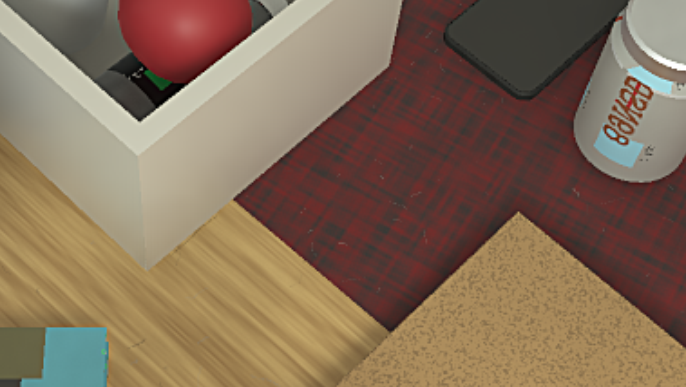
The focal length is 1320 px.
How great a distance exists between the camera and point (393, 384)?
2.199ft

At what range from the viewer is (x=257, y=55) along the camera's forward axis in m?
0.652

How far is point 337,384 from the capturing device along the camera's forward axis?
66.8 cm

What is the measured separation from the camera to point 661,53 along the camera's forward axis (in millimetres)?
682

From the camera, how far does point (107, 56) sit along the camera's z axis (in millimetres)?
785

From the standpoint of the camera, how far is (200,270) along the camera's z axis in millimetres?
723
